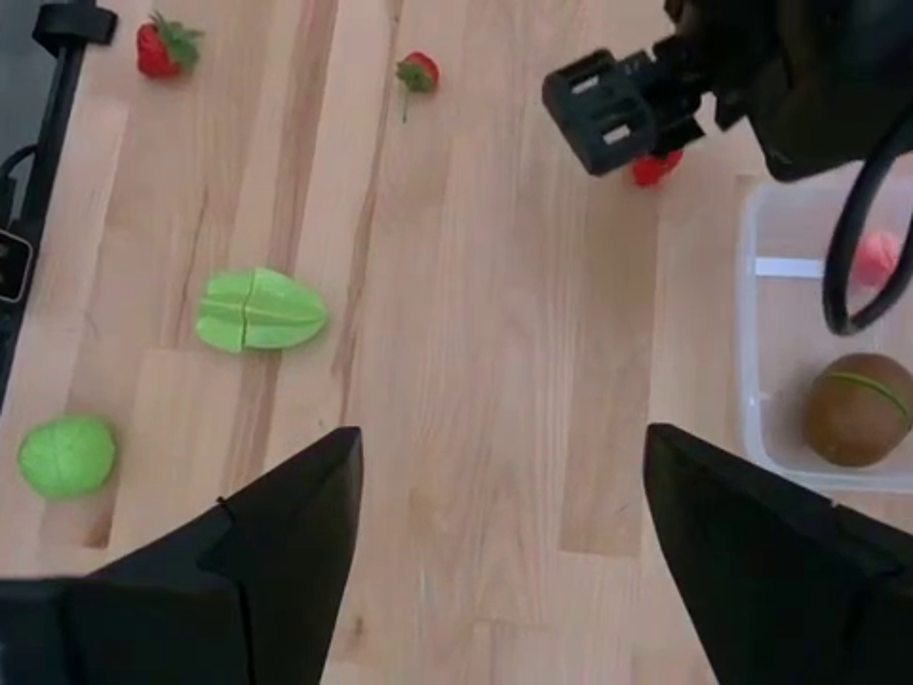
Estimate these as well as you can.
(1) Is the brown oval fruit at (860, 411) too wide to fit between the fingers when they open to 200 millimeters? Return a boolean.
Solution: False
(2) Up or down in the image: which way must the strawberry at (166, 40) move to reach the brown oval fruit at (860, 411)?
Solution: Down.
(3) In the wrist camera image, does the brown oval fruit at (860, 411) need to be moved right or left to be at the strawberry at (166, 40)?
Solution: Left.
